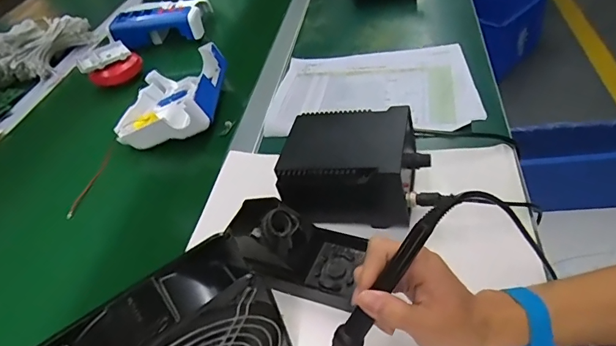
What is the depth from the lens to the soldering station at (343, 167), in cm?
52.1
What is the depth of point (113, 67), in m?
0.786
